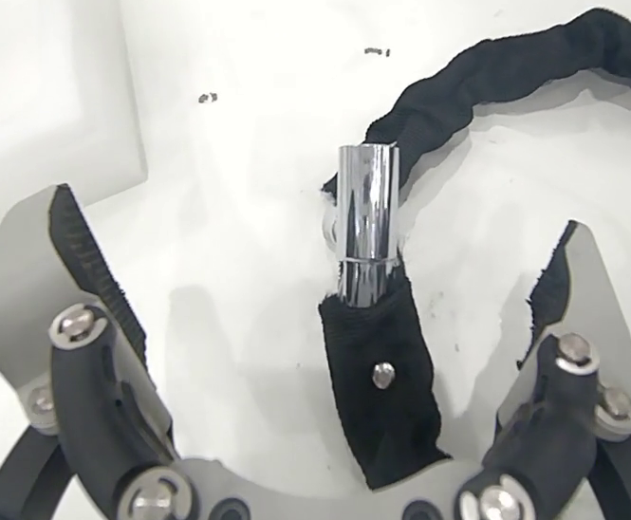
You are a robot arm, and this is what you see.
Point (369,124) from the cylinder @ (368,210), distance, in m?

0.069 m

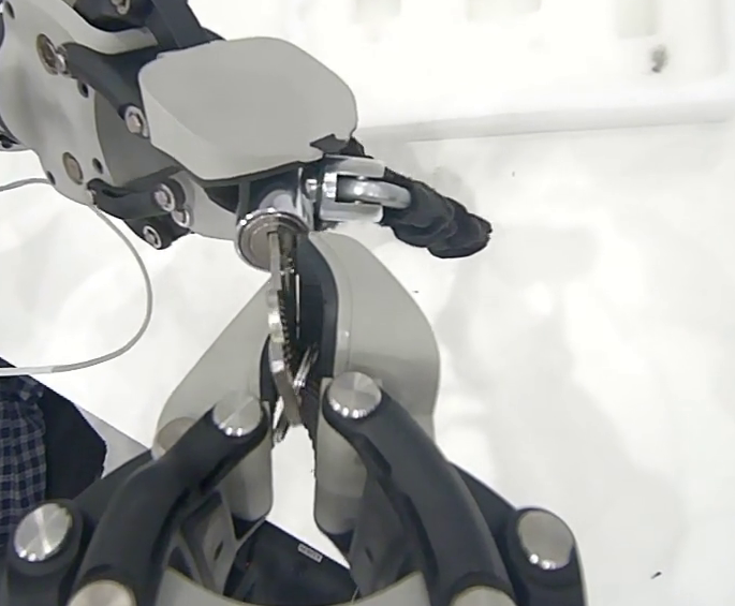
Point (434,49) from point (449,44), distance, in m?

0.011 m

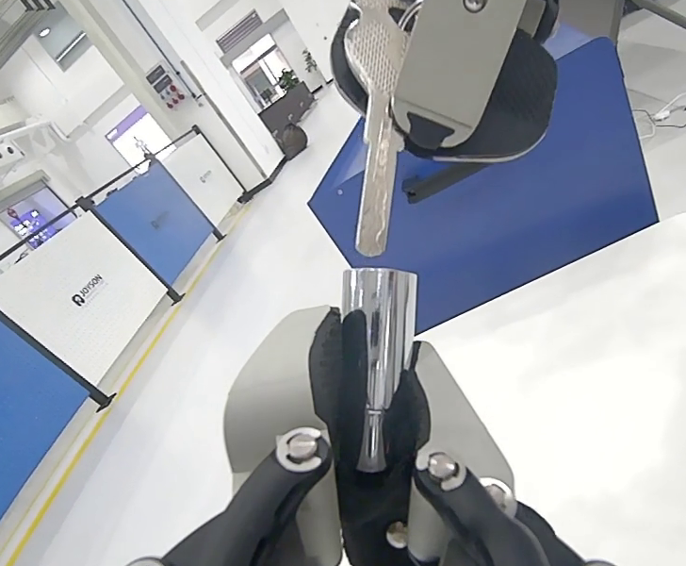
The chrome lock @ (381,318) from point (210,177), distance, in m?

6.345 m

